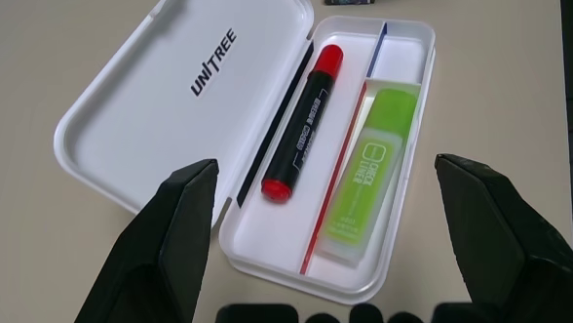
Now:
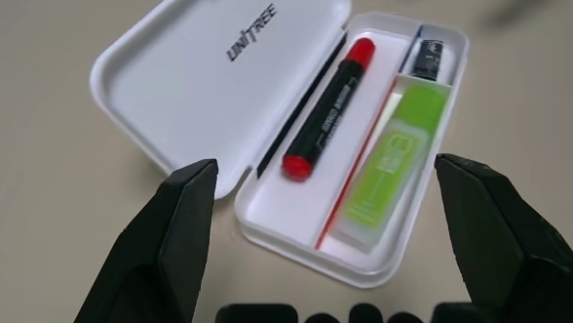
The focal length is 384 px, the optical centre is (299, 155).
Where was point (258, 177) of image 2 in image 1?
[240, 205]
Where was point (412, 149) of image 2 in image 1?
[387, 157]
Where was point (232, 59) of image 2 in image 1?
[197, 93]
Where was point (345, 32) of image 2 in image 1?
[311, 42]
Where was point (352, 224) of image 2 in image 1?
[335, 242]
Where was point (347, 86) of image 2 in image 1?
[317, 99]
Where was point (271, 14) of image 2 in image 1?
[231, 39]
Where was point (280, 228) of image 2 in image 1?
[266, 255]
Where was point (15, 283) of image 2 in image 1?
out of view
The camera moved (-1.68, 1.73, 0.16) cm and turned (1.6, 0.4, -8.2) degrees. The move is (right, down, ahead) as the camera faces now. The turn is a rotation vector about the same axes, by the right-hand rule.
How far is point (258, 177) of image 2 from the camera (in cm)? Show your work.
In image 1: (240, 205)
Lens distortion: small
Corrected for the turn = (240, 205) rotated by (-1.6, -0.4, 8.2) degrees = (230, 207)
Disparity in y = 207 - 177 = 30 px
Pixels from centre = 207 - 155 = 52 px
Depth = (focal length * move down - pixels from centre * move ahead) / disparity = (384 * 1.73 - 52 * 0.16) / 30 = (664.32 - 8.32) / 30 = 656 / 30 = 21.9 cm
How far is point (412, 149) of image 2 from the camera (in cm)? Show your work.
In image 1: (387, 157)
Lens distortion: small
Corrected for the turn = (387, 157) rotated by (-1.6, -0.4, 8.2) degrees = (382, 180)
Disparity in y = 180 - 149 = 31 px
Pixels from centre = 180 - 155 = 25 px
Depth = (focal length * move down - pixels from centre * move ahead) / disparity = (384 * 1.73 - 25 * 0.16) / 31 = (664.32 - 4) / 31 = 660.32 / 31 = 21.3 cm
